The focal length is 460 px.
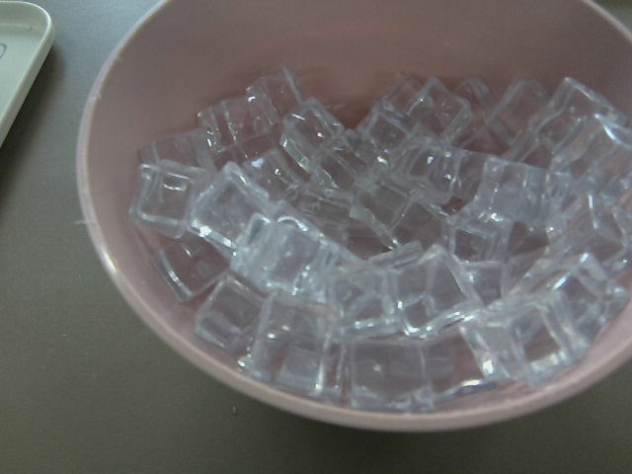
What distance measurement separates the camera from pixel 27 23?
1.041ft

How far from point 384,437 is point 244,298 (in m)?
0.091

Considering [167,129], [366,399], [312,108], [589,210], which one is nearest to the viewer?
[366,399]

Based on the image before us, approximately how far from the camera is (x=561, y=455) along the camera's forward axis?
19.3 centimetres

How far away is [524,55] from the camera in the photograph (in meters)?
0.204

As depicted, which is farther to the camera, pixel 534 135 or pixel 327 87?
pixel 327 87

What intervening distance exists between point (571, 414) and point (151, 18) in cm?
24.2

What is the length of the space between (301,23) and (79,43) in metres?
0.185

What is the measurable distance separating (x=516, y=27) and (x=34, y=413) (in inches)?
10.75

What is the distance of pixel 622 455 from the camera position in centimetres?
19.3

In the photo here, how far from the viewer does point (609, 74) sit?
17.7cm

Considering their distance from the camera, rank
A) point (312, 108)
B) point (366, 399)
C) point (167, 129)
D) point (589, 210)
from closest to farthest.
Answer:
point (366, 399) → point (589, 210) → point (167, 129) → point (312, 108)

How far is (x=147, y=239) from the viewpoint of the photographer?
0.561ft

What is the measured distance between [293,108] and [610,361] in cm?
17.0

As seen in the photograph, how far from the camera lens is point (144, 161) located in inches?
7.21

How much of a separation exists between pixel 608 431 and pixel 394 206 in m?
0.135

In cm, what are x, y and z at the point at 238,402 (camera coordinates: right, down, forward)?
(-3.5, 7.2, 20.4)

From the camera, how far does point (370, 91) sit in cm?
23.5

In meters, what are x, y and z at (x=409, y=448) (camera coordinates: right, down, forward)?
(0.039, 0.089, 0.195)

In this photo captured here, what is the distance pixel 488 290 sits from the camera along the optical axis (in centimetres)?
16.8

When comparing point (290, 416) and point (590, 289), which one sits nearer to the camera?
point (590, 289)

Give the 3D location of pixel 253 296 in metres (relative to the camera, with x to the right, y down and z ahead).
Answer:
(-0.022, 0.020, 0.161)
